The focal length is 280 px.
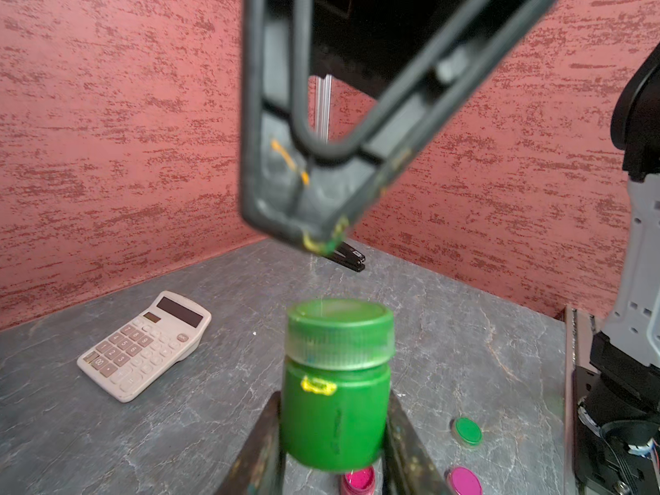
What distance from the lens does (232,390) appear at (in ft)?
1.239

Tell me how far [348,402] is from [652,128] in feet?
0.948

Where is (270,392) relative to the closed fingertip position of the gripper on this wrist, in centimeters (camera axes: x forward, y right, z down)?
(28.3, -8.1, 13.4)

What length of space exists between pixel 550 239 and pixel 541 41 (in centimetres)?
37.2

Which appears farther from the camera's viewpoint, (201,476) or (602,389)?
(602,389)

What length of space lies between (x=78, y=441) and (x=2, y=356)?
0.210 m

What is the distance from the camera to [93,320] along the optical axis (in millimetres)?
469

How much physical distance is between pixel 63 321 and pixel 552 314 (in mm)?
974

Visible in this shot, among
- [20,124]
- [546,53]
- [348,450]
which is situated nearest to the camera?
[348,450]

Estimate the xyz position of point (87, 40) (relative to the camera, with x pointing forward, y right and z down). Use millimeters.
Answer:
(436, -382, -306)

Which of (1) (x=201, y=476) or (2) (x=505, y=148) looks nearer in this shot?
(1) (x=201, y=476)

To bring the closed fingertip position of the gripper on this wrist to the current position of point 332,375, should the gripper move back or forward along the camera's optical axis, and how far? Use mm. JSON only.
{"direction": "back", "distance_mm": 26}

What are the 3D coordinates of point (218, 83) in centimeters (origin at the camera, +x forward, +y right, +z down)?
(60.9, -24.6, -33.6)

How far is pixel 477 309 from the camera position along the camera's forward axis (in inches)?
23.14

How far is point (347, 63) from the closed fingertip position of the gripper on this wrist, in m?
0.113

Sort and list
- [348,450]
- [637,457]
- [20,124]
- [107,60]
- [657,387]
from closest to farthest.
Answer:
[348,450] < [657,387] < [637,457] < [20,124] < [107,60]

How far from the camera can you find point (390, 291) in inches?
24.41

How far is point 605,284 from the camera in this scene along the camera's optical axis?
0.570 meters

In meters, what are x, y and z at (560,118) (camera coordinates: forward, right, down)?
(0.543, 0.455, -0.238)

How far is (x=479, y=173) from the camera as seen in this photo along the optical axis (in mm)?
657

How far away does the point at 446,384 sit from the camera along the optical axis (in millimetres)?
413

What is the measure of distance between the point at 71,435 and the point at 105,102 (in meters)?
0.469

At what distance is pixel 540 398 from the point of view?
1.329ft

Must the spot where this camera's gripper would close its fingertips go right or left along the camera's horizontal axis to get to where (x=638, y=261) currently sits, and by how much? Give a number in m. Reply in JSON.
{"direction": "right", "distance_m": 0.263}

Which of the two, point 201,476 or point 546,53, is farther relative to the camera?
point 546,53

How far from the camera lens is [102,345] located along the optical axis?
1.321 feet

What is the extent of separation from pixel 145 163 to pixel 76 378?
14.34 inches
